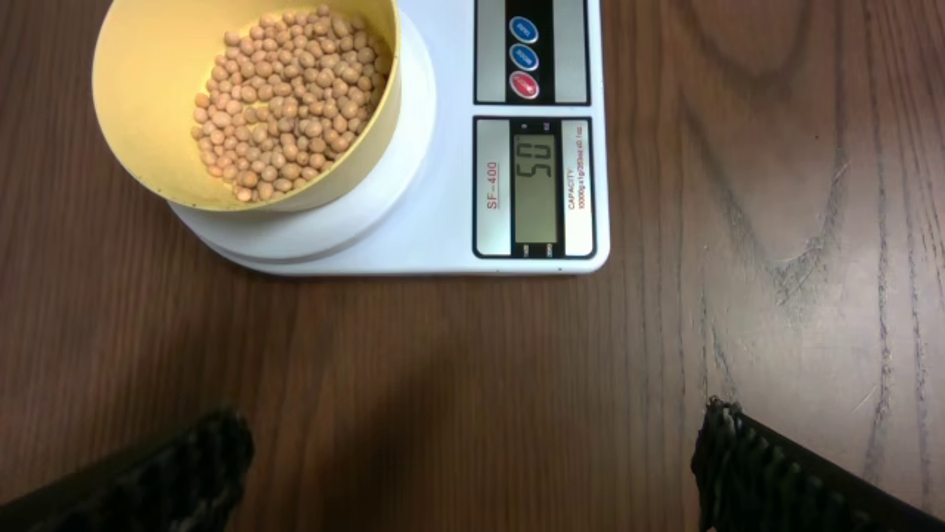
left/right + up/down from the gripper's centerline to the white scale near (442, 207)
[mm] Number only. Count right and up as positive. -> (-15, 1)
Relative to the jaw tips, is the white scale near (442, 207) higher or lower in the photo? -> higher
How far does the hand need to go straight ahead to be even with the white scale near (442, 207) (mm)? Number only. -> 135
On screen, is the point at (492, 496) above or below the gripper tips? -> below
